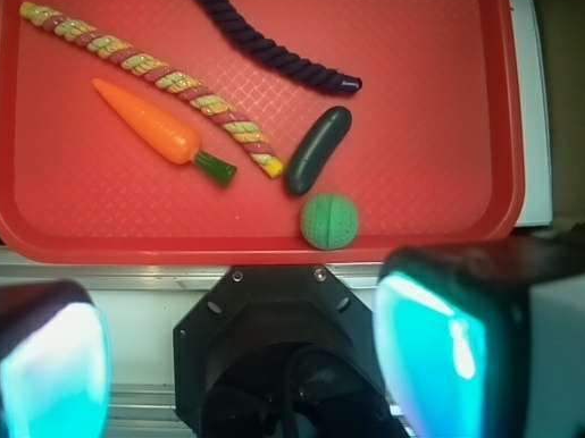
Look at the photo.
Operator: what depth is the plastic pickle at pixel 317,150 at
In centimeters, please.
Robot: 26.3 cm
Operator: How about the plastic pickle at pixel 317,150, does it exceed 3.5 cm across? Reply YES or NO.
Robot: NO
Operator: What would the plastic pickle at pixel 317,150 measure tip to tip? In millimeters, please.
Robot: 71 mm
